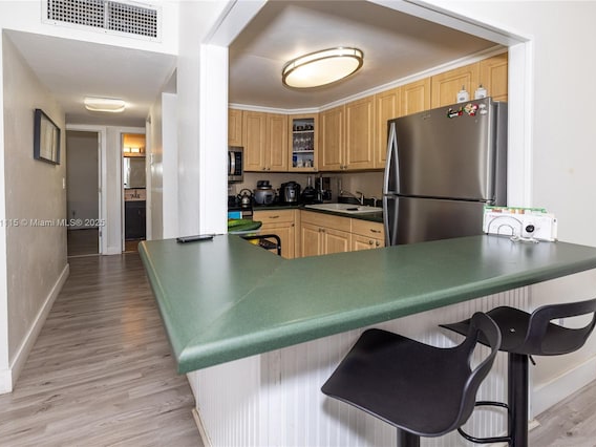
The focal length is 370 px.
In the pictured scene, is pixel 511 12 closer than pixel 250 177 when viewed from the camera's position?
Yes

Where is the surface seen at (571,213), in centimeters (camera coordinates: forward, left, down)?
(205, -153, -6)

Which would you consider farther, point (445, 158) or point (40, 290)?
point (40, 290)

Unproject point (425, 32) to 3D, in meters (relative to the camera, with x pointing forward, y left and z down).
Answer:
(2.35, -0.81, -1.22)

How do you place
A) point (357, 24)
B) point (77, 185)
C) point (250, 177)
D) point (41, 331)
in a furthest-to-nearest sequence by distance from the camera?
point (77, 185) → point (250, 177) → point (41, 331) → point (357, 24)

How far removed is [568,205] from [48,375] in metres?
3.28

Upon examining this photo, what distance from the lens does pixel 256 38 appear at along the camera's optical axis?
2.46 metres

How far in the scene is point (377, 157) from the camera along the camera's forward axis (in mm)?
3643

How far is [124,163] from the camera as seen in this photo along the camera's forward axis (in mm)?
6643

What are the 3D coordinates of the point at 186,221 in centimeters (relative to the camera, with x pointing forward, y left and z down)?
(229, 68, -1)

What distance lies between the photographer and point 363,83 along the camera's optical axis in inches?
139

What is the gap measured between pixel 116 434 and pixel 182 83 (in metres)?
2.00

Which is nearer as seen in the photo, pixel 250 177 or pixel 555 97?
pixel 555 97

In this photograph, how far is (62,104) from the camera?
4297 millimetres

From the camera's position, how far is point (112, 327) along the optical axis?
3.16m

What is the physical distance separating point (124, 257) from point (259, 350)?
595 cm

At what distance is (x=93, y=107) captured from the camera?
3.93 m

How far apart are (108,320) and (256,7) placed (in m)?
2.96

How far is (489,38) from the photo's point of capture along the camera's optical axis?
1.76 meters

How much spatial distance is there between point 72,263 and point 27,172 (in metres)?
3.24

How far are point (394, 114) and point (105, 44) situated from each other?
2357 millimetres

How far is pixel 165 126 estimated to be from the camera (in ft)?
11.2

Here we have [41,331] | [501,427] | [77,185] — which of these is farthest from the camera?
[77,185]
